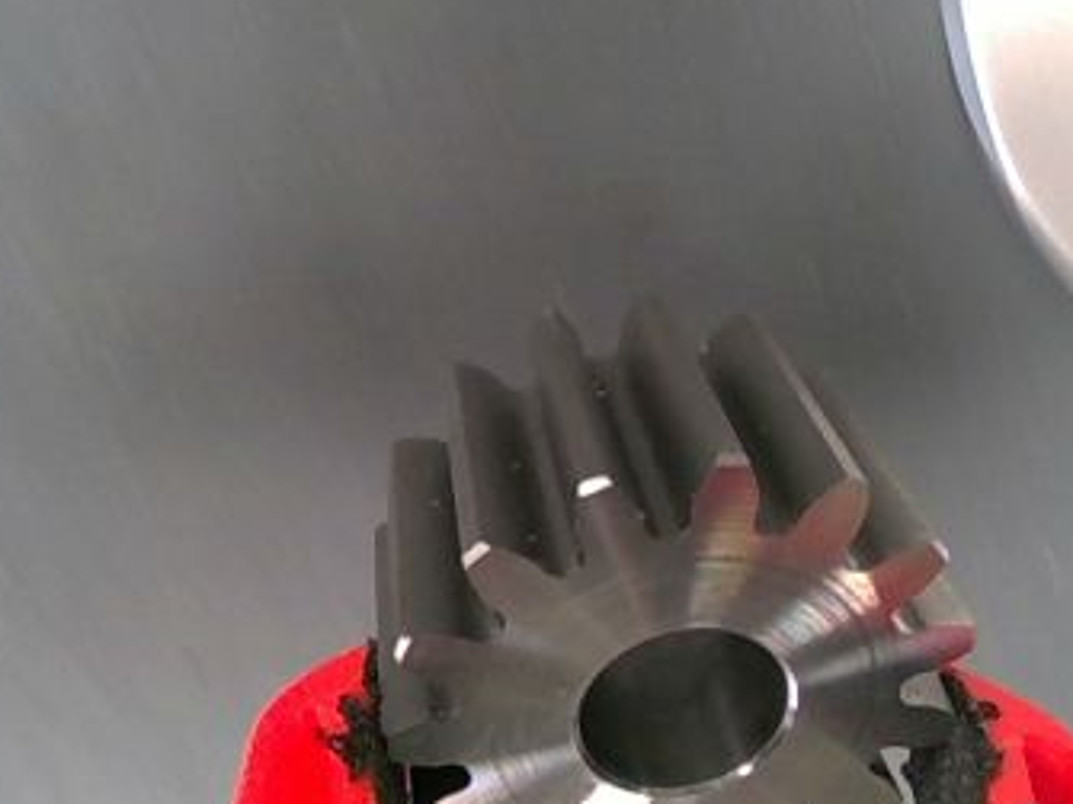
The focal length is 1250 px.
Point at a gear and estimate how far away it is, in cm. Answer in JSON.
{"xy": [648, 632], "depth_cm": 8.3}
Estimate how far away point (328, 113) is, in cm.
13.1
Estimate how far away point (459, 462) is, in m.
0.087
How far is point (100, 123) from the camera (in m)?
0.130
